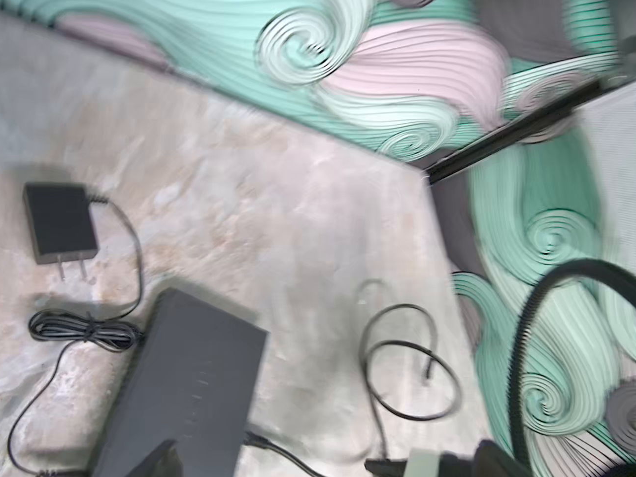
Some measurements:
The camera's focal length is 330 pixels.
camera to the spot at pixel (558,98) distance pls I'd say 63.0 centimeters.
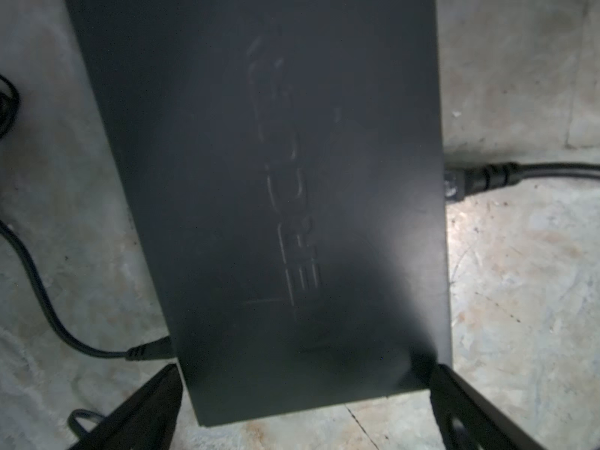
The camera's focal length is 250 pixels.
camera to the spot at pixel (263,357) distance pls I'd say 8.7 centimeters.
